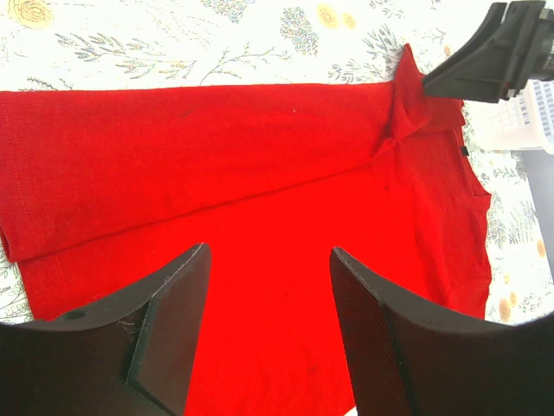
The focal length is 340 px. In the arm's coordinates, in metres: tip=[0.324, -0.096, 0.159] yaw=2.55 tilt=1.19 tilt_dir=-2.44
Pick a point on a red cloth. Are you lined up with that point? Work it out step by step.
Red cloth: at (119, 166)
Where the gripper would land if lowered straight down: (168, 268)
Gap right in the image ≈ -0.043 m
Gap up in the image ≈ 0.073 m
Image right, in the arm's axes = (cos(yaw), sin(yaw)) = (cos(2.55), sin(2.55)) = (-0.830, 0.558)
Image up, in the arm's axes = (-sin(yaw), cos(yaw)) = (-0.558, -0.830)
Move = gap right × image right + gap up × image up = -0.043 × (-0.830, 0.558) + 0.073 × (-0.558, -0.830) = (-0.005, -0.085) m
Target = tip + move = (0.324, -0.096) + (-0.005, -0.085) = (0.319, -0.181) m
Length of the move = √((-0.005)² + (-0.085)²) = 0.085 m
Lined up (within 0.02 m)? 0.085 ≥ 0.02, so no
